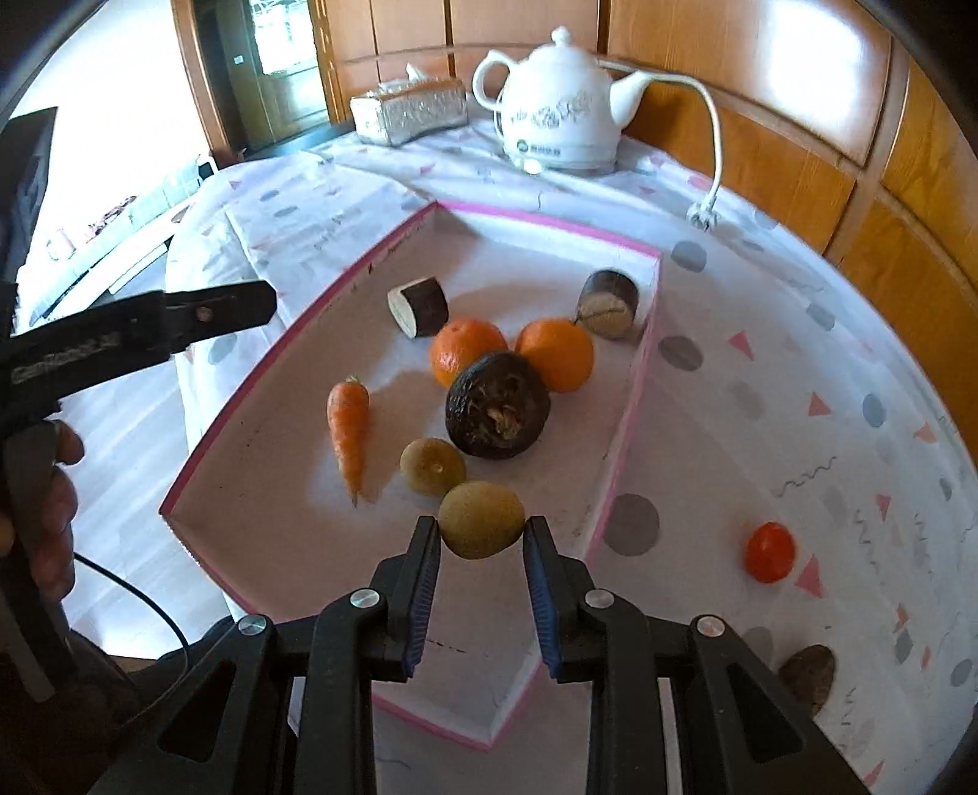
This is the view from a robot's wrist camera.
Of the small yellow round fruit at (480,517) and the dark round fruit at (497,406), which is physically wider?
dark round fruit
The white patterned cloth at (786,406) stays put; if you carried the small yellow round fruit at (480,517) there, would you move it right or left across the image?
right
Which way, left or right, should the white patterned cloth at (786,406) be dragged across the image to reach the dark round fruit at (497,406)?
left
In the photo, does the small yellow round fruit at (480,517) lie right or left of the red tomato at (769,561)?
left
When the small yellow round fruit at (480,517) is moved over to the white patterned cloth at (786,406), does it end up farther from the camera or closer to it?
farther
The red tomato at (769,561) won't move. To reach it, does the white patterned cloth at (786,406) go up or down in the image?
down
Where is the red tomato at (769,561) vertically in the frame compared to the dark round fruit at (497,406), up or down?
down
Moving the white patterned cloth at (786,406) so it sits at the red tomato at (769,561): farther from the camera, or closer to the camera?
closer
